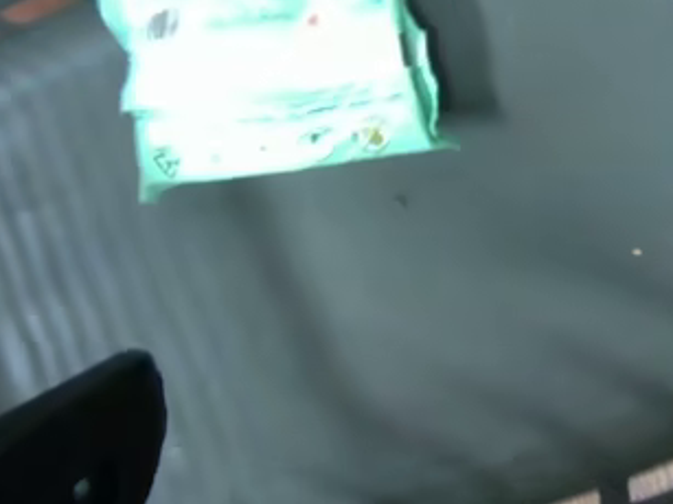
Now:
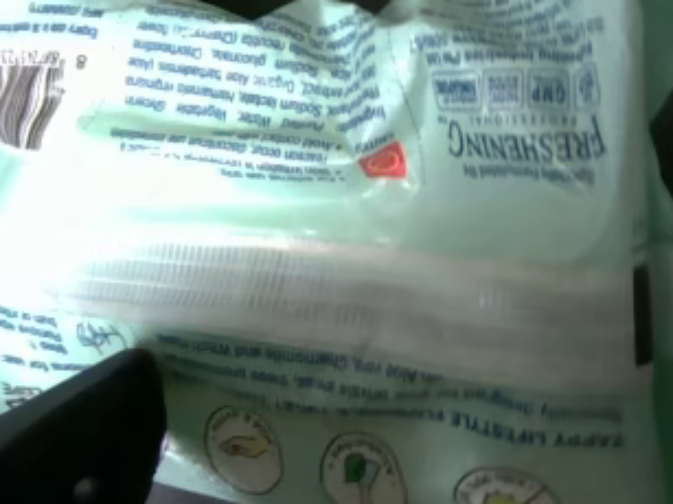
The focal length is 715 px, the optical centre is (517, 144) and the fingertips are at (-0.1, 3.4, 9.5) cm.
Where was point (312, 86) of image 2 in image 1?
[282, 1]
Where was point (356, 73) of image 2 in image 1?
out of view
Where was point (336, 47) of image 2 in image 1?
out of view
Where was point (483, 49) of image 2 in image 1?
out of view
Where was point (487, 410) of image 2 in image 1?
[360, 97]
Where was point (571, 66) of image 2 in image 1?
out of view
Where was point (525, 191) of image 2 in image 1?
[362, 18]
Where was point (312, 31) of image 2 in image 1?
out of view
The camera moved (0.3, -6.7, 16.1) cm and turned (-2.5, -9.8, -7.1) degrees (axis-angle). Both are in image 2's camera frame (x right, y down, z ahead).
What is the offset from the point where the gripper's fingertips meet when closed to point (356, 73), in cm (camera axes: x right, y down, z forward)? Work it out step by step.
In image 1: out of view, so can't triangulate
Depth ≈ 9.7 cm
Right of the camera = (x - centre x) · depth / focal length = (356 - 517) · 9.7 / 715 = -2.2 cm
Down from the camera = (y - centre y) · depth / focal length = (73 - 144) · 9.7 / 715 = -1.0 cm
Offset = (right, down, depth) - fingertips = (-2.2, -1.0, 9.7) - (-0.1, 3.4, 9.5) = (-2.1, -4.4, 0.2) cm
Between the fingers? no
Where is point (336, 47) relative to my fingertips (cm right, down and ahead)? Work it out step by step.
In image 1: out of view, so can't triangulate
Depth ≈ 10.0 cm
Right of the camera = (x - centre x) · depth / focal length = (336 - 517) · 10.0 / 715 = -2.5 cm
Down from the camera = (y - centre y) · depth / focal length = (47 - 144) · 10.0 / 715 = -1.4 cm
Offset = (right, down, depth) - fingertips = (-2.5, -1.4, 10.0) - (-0.1, 3.4, 9.5) = (-2.4, -4.8, 0.5) cm
Between the fingers? no
